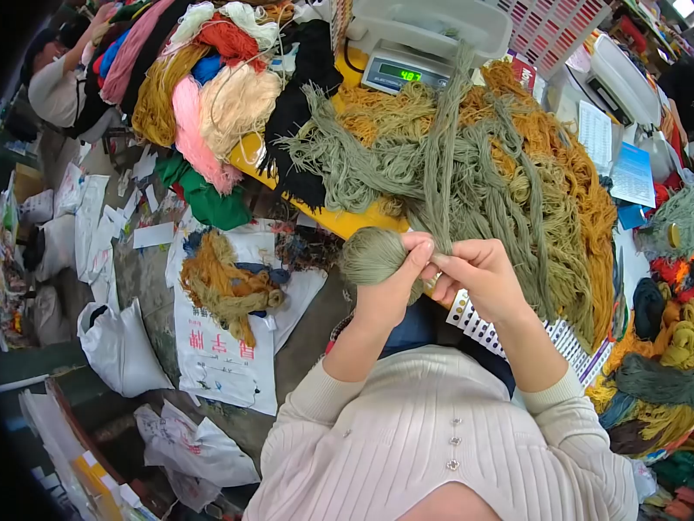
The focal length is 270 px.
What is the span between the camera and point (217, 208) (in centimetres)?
67.8

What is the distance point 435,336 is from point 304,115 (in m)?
0.510

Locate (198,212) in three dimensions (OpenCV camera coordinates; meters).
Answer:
(-0.453, -0.140, 0.710)

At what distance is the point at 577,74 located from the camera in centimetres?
37.6

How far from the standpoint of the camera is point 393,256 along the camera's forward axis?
0.783 feet

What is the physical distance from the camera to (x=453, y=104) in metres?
0.317

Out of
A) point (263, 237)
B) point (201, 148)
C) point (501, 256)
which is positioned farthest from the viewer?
point (263, 237)

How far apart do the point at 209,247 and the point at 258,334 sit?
0.426 meters

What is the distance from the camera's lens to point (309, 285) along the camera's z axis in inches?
40.61

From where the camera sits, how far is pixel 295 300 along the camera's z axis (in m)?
1.026

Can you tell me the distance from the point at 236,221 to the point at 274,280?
338 mm

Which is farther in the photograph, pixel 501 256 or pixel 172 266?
pixel 172 266

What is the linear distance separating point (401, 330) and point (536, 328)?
0.264 meters

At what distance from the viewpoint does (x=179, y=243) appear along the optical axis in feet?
3.641

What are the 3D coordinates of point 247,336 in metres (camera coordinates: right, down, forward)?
(-0.424, 0.317, 1.037)

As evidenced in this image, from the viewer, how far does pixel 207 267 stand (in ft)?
3.264

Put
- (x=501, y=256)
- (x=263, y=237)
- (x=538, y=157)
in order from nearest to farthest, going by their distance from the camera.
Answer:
(x=501, y=256) → (x=538, y=157) → (x=263, y=237)

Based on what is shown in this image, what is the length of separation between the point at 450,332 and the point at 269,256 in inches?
30.04

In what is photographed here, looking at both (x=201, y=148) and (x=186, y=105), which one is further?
(x=201, y=148)

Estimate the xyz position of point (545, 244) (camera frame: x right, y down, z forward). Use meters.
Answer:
(0.306, -0.023, 0.330)

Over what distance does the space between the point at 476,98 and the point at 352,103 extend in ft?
0.732

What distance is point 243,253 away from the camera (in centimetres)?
105.5
